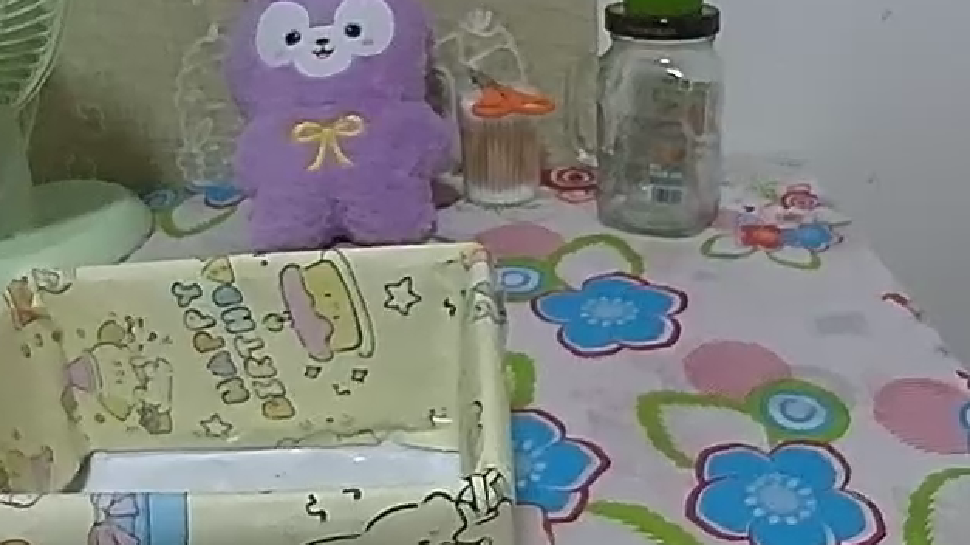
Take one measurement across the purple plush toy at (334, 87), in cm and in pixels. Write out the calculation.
Real span ~ 12.6 cm
Edge pixels: (234, 95), (425, 80)
Span in the image = sqrt((425 - 234)**2 + (95 - 80)**2) = 192 px
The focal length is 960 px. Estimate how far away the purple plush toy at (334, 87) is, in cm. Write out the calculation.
Depth = focal length * real span / span in the image = 960 * 12.6 / 192 = 63.0 cm
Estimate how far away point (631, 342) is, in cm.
48.3
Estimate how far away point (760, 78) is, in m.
0.692
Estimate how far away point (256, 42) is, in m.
0.600
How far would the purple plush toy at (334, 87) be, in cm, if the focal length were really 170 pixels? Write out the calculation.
Depth = focal length * real span / span in the image = 170 * 12.6 / 192 = 11.2 cm
